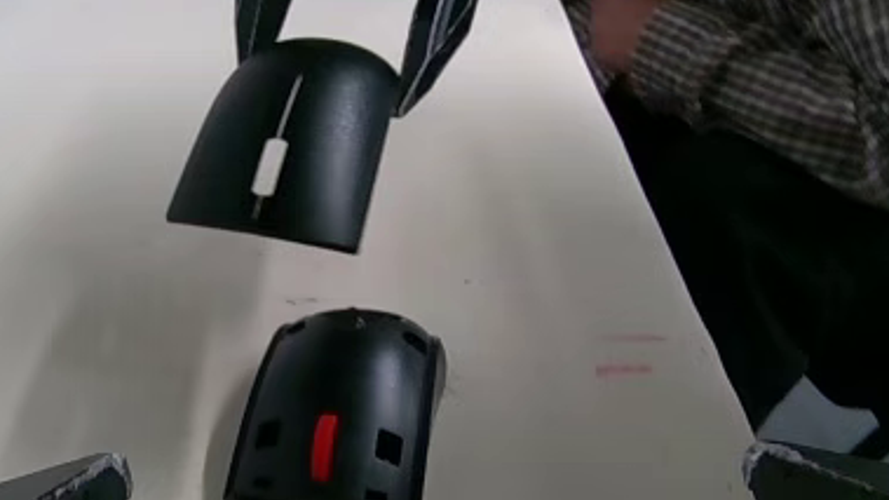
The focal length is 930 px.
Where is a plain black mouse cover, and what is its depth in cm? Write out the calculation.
Pixel: (287, 153)
Edge pixels: (207, 119), (377, 163)
Span in the image = √((377 − 207)² + (163 − 119)²) = 176 px
Real span ≈ 5.1 cm
Depth = focal length × real span / span in the image = 930 × 5.1 / 176 = 26.9 cm
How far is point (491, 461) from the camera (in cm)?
29.5
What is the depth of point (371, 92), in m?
0.271
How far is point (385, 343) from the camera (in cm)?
29.4
